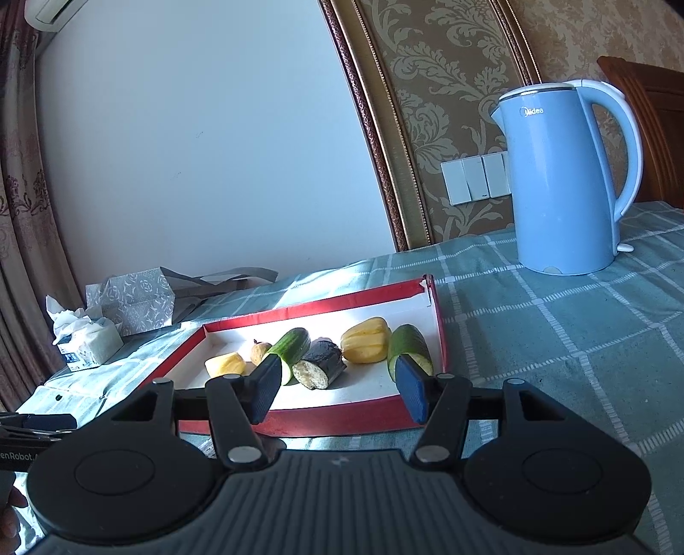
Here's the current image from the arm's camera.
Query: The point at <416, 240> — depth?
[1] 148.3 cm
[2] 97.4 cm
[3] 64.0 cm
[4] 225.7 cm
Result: 3
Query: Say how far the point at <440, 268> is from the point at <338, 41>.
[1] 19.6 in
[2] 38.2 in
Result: 1
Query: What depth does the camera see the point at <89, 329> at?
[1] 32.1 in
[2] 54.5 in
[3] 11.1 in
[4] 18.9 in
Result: 4
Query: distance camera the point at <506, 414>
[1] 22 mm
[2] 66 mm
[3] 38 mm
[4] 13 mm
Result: 2
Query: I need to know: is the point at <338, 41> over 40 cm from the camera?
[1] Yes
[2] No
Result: 1
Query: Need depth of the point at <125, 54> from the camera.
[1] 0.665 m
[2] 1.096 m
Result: 1
